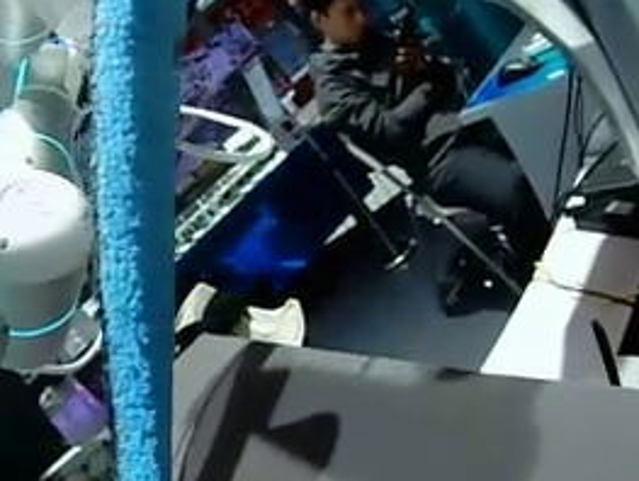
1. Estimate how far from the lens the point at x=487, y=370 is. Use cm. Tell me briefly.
The point at x=487, y=370 has a depth from the camera of 71.5 centimeters.
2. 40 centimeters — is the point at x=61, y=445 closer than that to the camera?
yep
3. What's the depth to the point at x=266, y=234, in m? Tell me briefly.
The camera is separated from the point at x=266, y=234 by 2.598 meters.
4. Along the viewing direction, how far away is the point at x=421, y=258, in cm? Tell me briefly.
The estimated depth of the point at x=421, y=258 from the camera is 241.8 centimeters.
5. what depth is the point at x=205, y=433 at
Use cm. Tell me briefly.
In camera coordinates, the point at x=205, y=433 has a depth of 60.2 centimeters.
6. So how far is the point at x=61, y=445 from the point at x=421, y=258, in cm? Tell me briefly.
As the crow flies, the point at x=61, y=445 to the point at x=421, y=258 is 229.2 centimeters.
